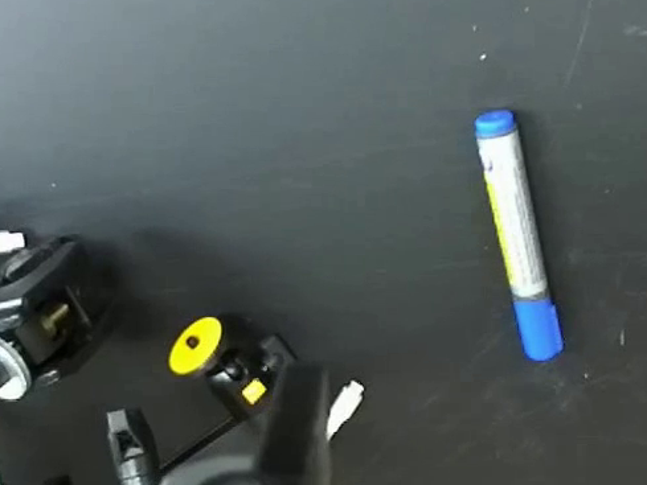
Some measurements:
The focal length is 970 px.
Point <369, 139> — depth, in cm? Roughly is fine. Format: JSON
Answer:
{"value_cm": 47}
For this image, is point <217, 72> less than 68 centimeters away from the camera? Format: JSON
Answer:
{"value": true}
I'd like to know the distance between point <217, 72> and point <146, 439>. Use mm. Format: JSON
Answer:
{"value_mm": 192}
